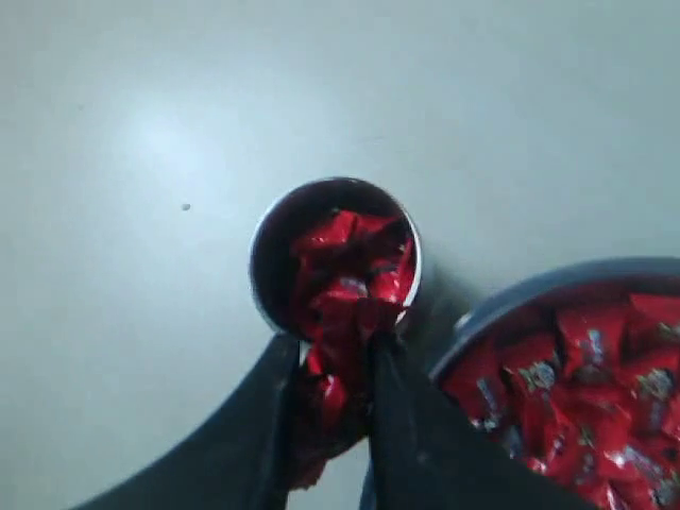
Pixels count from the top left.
1. How far off is the surface at (x=27, y=375) from whoever took this picture?
A) 5.2 inches
B) 11.5 inches
C) 25.0 inches
B
2. How far off is the surface at (x=401, y=239) from whoever took this picture?
A) 8.4 inches
B) 5.1 inches
A
3. How far off is the surface at (x=419, y=138) from whoever took this picture?
A) 22.9 inches
B) 11.3 inches
C) 46.4 inches
B
4. How far off is the surface at (x=176, y=374) from whoever took this picture?
A) 7.5 inches
B) 10.8 inches
B
5. How far off is the surface at (x=563, y=203) from whoever took this picture?
A) 5.7 inches
B) 10.3 inches
B
6. How far off is the surface at (x=487, y=92) from whoever took this picture?
A) 7.3 inches
B) 11.3 inches
B
7. is the surface at (x=345, y=46) further away than 5 inches from cam
A) No
B) Yes
B
